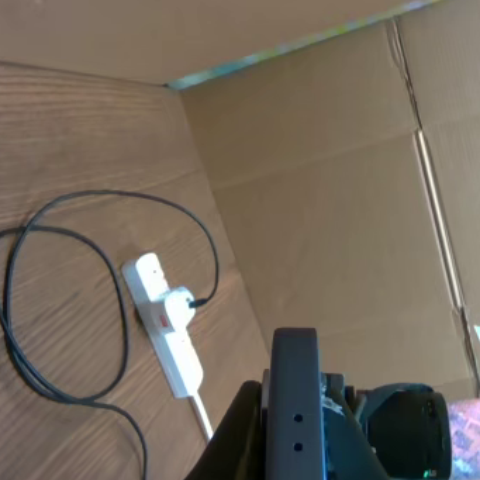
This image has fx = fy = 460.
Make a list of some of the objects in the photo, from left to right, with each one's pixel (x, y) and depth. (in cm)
1. white power strip: [166, 313]; 59.3 cm
2. brown cardboard panel: [342, 247]; 96.0 cm
3. brown cardboard panel: [345, 93]; 88.5 cm

